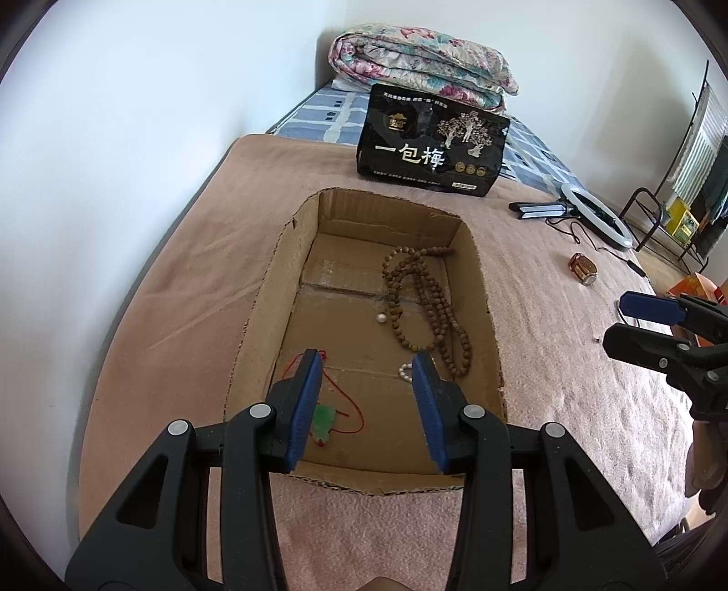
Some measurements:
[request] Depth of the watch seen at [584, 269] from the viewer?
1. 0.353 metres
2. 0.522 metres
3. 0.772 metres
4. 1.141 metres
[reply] 1.
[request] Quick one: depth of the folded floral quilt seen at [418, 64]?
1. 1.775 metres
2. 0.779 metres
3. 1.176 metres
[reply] 2.
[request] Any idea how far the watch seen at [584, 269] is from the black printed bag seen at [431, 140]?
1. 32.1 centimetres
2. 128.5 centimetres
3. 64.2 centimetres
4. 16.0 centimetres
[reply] 1.
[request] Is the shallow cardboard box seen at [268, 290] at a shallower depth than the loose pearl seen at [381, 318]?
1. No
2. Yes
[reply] 2.
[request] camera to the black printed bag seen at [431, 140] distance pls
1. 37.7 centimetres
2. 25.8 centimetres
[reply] 1.
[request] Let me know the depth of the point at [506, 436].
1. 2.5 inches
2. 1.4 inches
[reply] 1.
